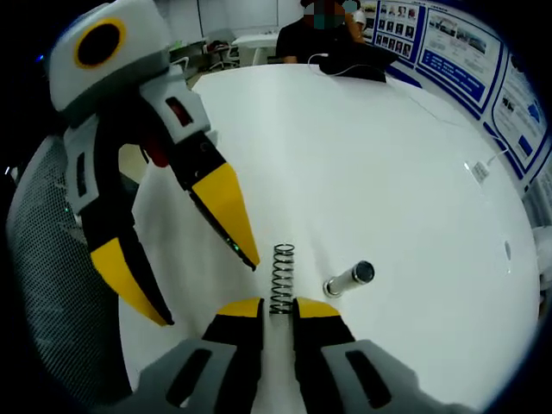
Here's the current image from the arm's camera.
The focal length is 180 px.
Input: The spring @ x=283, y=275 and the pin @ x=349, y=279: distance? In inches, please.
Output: ~2.4 in.
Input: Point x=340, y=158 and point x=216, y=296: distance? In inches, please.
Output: ~7.3 in.
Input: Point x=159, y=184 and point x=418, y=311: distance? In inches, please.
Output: ~11.8 in.
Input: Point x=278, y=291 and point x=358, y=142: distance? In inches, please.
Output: ~8.0 in.
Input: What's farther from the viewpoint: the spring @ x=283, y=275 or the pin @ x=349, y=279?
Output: The spring.
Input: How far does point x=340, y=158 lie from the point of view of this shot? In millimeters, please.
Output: ~194 mm.
